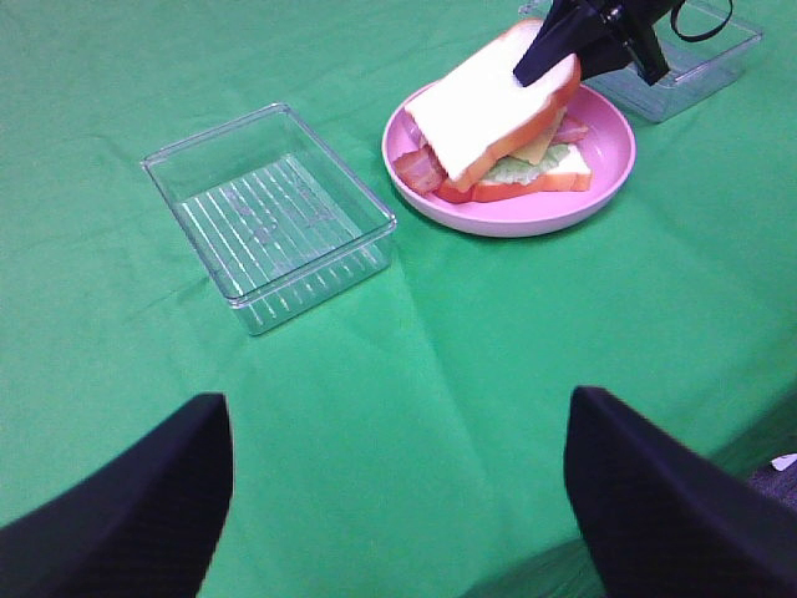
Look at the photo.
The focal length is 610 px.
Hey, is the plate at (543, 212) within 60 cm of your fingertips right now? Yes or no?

yes

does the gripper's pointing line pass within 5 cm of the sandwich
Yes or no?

no

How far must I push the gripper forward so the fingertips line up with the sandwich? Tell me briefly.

Around 37.5 cm forward.

